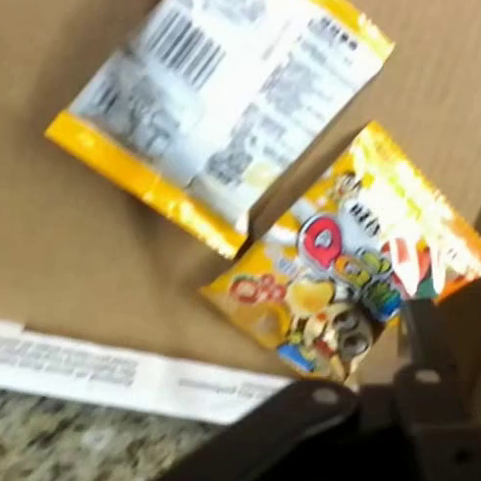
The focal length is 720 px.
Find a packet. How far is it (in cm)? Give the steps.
Pixel: (207, 103)
Edge pixels: (142, 26), (309, 143)
Span in pixels = √((309 - 142)² + (143 - 26)²) = 204 px
Physical span ≈ 7.8 cm
Distance = focal length × physical span / span in pixels = 720 × 7.8 / 204 = 27.5 cm
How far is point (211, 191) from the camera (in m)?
0.30
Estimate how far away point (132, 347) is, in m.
0.36
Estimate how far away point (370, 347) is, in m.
0.35
